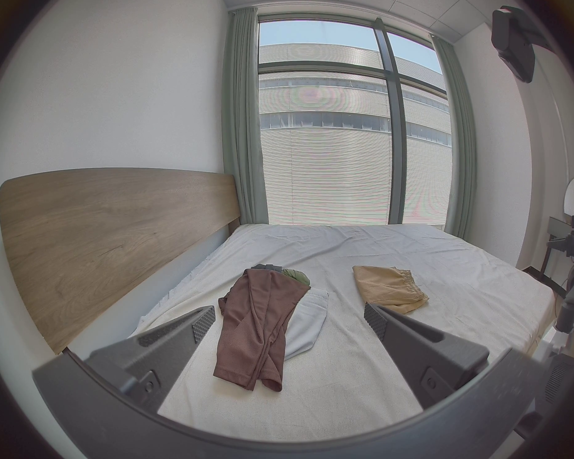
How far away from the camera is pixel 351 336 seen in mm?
376

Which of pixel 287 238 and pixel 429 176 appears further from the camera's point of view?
pixel 429 176

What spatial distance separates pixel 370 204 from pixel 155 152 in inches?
69.13

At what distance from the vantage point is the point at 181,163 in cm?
74.7

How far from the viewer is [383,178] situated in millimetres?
1466

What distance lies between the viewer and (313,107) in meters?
1.315

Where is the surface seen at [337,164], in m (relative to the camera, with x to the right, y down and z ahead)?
(0.488, -0.624, 1.448)

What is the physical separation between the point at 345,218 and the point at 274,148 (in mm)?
993

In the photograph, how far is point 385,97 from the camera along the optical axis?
1232 millimetres

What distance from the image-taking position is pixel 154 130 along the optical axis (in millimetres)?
509

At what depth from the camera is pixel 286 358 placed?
1.047ft

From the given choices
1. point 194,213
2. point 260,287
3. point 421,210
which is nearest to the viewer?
point 260,287

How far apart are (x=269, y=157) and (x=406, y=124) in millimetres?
1477

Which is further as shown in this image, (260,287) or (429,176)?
(429,176)

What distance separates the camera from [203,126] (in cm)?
93.4

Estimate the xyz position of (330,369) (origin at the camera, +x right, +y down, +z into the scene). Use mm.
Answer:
(101, 322, 290)

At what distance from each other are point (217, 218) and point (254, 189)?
1.599ft

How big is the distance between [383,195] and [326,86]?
1268mm

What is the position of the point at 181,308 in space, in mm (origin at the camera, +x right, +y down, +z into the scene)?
(-349, 261, 439)

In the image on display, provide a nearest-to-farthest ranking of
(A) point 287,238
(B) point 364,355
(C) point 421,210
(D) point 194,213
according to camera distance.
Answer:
(B) point 364,355 → (D) point 194,213 → (A) point 287,238 → (C) point 421,210

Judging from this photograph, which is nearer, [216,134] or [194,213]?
[194,213]

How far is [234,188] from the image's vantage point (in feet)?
4.608

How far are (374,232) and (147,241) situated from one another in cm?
143.6
